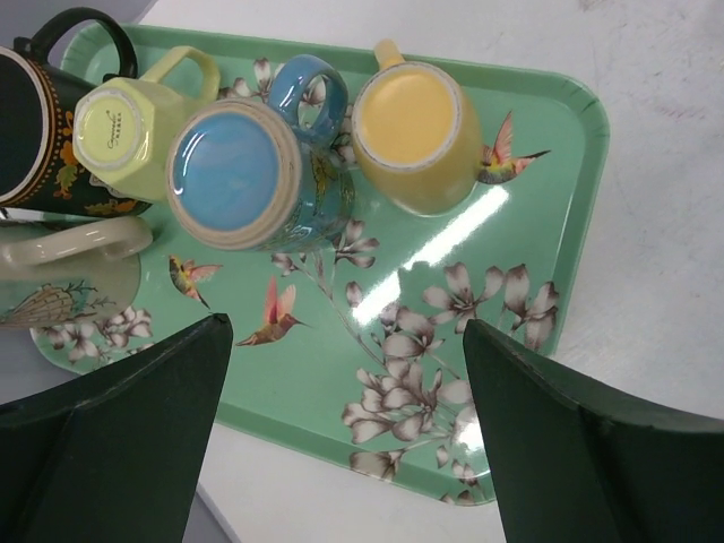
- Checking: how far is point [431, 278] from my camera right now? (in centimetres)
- About 33 centimetres.
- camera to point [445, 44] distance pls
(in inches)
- About 13 inches.
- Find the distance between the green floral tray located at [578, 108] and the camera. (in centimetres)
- About 30 centimetres.
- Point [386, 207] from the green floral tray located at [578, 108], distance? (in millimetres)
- About 146 millimetres.
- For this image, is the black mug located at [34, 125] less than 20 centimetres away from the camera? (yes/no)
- No.
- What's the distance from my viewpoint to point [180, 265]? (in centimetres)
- About 38 centimetres.
